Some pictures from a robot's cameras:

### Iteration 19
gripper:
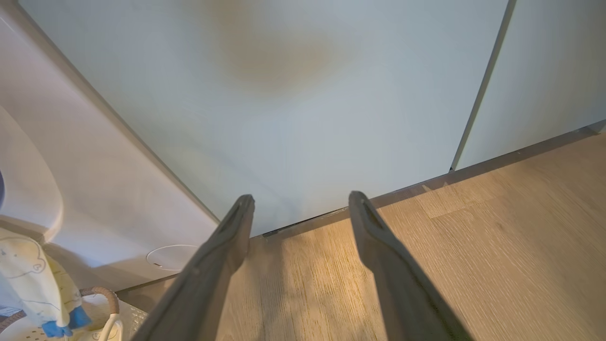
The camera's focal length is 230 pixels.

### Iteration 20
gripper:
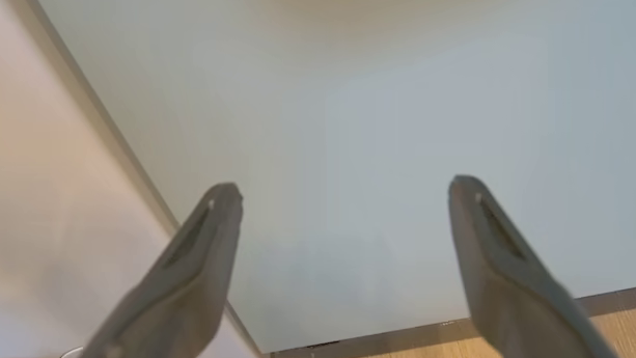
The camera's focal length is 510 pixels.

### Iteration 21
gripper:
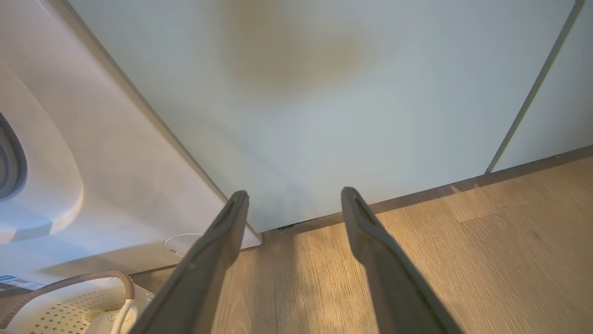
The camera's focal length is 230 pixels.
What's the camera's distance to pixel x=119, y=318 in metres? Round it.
0.29

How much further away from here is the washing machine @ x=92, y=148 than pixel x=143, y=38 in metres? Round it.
0.06

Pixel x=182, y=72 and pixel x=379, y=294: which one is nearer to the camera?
pixel x=379, y=294

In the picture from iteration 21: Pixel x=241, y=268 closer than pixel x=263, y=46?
no

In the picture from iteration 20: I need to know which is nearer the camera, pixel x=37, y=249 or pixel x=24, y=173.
pixel x=24, y=173

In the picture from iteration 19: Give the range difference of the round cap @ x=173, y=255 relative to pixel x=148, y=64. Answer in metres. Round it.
0.23

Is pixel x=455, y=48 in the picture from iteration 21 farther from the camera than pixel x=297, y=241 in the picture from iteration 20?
no

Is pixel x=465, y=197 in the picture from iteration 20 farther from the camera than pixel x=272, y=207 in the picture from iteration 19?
no

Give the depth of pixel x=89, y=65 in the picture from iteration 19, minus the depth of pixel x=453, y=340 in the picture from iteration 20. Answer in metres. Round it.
-0.32

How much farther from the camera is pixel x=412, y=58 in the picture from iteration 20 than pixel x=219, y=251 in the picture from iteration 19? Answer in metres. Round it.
0.16

